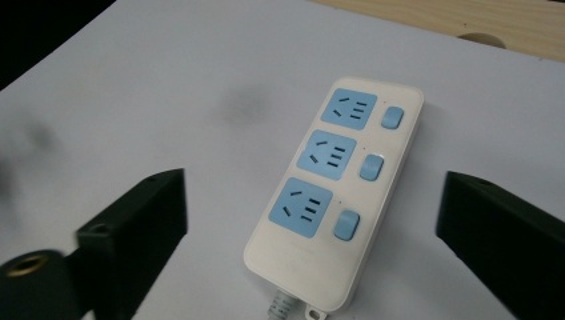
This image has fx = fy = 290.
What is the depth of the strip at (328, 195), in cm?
20.5
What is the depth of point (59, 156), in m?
0.340
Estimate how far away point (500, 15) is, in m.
0.258
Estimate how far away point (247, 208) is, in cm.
23.2
